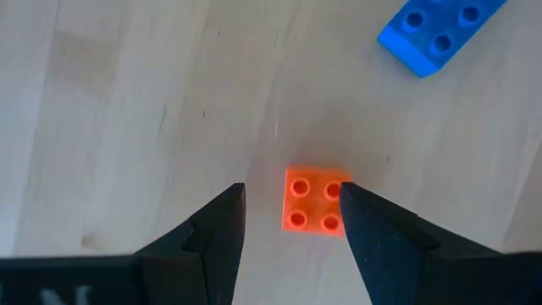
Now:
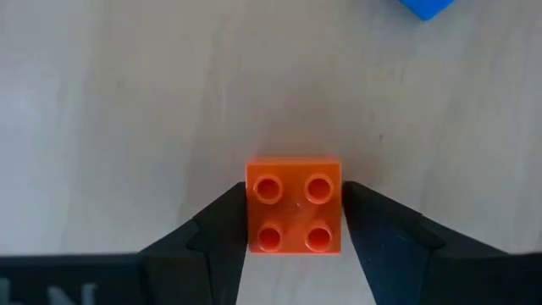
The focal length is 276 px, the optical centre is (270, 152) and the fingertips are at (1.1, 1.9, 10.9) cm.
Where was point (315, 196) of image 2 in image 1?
[331, 195]
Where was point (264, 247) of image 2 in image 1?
[293, 226]
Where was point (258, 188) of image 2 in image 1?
[293, 186]
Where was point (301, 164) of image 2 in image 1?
[324, 173]
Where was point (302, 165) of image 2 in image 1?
[325, 174]
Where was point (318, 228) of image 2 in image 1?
[331, 216]
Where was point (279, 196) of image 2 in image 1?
[307, 193]
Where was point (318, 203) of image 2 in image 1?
[332, 200]
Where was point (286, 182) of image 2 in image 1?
[313, 184]
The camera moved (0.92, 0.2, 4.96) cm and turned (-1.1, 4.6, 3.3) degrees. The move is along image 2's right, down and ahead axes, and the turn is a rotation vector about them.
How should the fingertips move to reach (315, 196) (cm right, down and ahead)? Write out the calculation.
In image 1: (331, 195)
Lens distortion: small, but the parallax is too slight for a reliable depth
Depth ≈ 9.1 cm
Right of the camera = (x - centre x) × depth / focal length = (315 - 270) × 9.1 / 276 = 1.5 cm
Down from the camera = (y - centre y) × depth / focal length = (196 - 152) × 9.1 / 276 = 1.5 cm
Offset = (right, down, depth) - fingertips = (1.5, 1.5, 9.1) - (1.1, 1.9, 10.9) = (0.4, -0.4, -1.8) cm
If I closed now, would that point be between the fingertips? yes
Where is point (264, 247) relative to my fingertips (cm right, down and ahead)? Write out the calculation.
In image 1: (293, 226)
Lens distortion: small
Corrected for the turn = (293, 226) rotated by (1.1, -4.6, -3.3) degrees = (275, 219)
Shift in y = 219 - 247 = -28 px
Pixels from centre = 219 - 152 = 67 px
Depth = (focal length × move down - pixels from centre × move ahead) / shift = (276 × 0.2 - 67 × 4.96) / (-28) = (55.2 - 332.32) / (-28) = -277.12 / (-28) = 9.9 cm
Right of the camera = (x - centre x) × depth / focal length = (264 - 270) × 9.9 / 276 = -0.2 cm
Down from the camera = (y - centre y) × depth / focal length = (247 - 152) × 9.9 / 276 = 3.4 cm
Offset = (right, down, depth) - fingertips = (-0.2, 3.4, 9.9) - (1.1, 1.9, 10.9) = (-1.3, 1.5, -1.0) cm
If I closed now, would that point be between the fingertips? maybe
